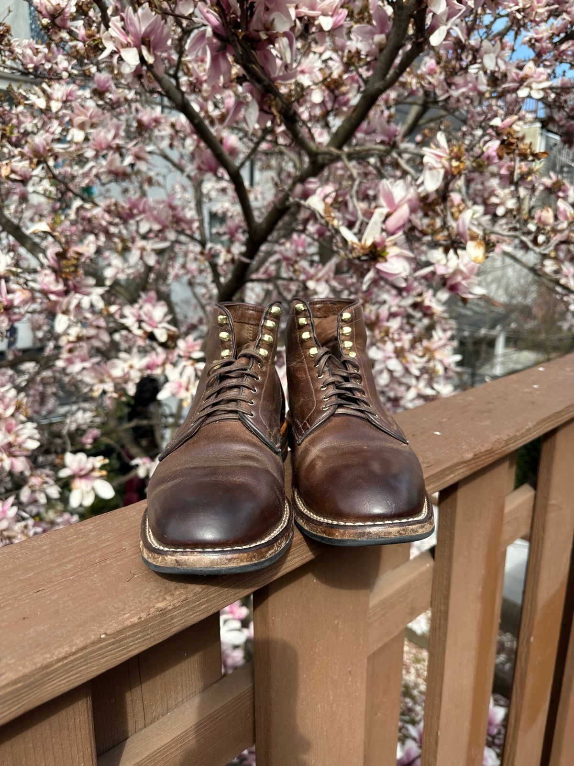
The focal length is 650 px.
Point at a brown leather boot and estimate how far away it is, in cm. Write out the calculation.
Position in the image: (224, 459)
Edge pixels: (201, 574), (256, 307)
Size in the image = √((256 - 201)² + (574 - 307)²) = 273 px
Actual size ≈ 22.2 cm
Depth = focal length · actual size / size in the image = 650 · 22.2 / 273 = 52.9 cm
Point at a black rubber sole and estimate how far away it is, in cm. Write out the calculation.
Position in the image: (220, 569)
Edge pixels: (149, 568), (287, 551)
Size in the image = √((287 - 149)² + (568 - 551)²) = 139 px
Actual size ≈ 9.9 cm
Depth = focal length · actual size / size in the image = 650 · 9.9 / 139 = 46.3 cm
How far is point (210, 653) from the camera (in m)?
0.54
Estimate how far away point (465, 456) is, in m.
0.67
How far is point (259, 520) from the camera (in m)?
0.49
